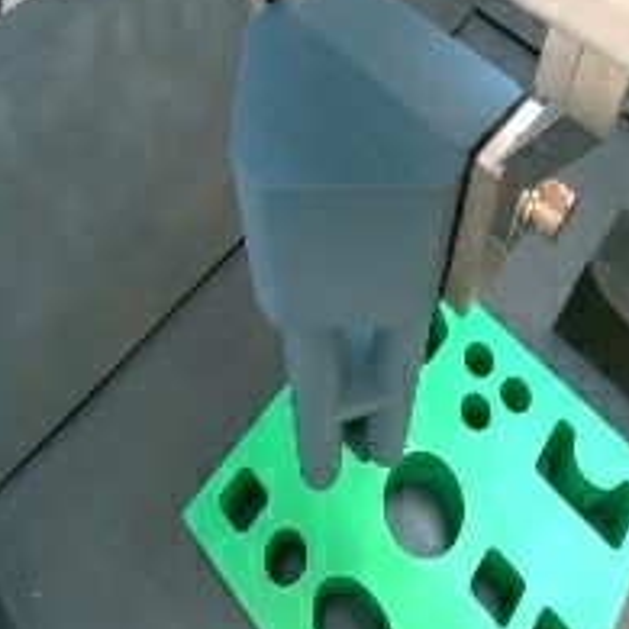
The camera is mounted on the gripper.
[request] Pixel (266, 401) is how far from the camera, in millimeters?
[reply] Relative to the camera, pixel (266, 401) sits at a depth of 412 mm.
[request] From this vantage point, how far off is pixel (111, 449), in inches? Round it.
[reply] Measured from the camera, pixel (111, 449) is 16 in away.
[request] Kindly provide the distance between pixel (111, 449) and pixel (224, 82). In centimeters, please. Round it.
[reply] The real-world distance between pixel (111, 449) and pixel (224, 82) is approximately 25 cm.
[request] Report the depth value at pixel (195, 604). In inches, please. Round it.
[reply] The z-distance from the camera to pixel (195, 604) is 14 in.
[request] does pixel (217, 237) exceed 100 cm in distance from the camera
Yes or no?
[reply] No.
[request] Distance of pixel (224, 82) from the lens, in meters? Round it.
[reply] From where the picture was taken, pixel (224, 82) is about 0.45 m away.
